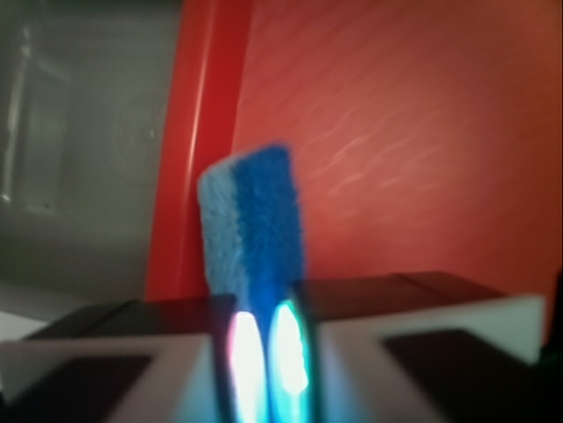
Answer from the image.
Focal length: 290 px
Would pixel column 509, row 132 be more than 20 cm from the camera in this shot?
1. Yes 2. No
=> 2
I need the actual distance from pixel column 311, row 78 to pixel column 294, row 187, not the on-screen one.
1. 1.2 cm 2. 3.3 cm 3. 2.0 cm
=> 2
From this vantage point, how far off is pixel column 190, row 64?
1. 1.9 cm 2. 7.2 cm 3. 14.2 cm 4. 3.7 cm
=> 2
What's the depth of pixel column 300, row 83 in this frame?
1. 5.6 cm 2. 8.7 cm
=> 2
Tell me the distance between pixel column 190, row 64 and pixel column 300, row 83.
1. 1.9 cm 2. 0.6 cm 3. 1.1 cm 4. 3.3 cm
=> 4
